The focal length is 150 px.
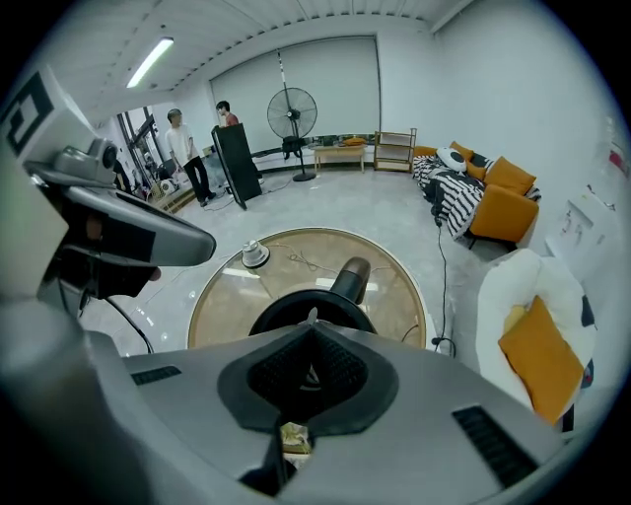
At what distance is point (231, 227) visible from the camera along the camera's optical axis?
162.9cm

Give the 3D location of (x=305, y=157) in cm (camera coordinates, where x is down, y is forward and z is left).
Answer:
(-188.6, 283.4, 14.2)

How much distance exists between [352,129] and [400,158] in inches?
42.98

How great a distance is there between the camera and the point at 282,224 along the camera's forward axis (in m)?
1.476

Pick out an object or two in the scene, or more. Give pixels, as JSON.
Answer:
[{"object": "tea bag", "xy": [293, 437]}, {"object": "brown handle", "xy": [353, 275]}]

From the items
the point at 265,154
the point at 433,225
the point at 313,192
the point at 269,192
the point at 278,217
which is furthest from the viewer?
the point at 265,154

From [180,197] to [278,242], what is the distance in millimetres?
3761

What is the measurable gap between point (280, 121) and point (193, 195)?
2675 mm

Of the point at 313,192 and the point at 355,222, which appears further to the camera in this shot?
the point at 313,192

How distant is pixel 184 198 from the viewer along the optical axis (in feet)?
9.051

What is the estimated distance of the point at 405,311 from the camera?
0.984 feet

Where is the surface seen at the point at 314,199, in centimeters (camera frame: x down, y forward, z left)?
(-58.7, 178.1, -2.5)

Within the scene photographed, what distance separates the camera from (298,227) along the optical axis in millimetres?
1392

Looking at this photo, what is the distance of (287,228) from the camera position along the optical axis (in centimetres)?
140.8

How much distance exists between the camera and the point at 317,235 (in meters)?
0.539

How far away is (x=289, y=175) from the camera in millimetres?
2791

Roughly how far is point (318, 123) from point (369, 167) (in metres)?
1.343

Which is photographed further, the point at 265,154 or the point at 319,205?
the point at 265,154
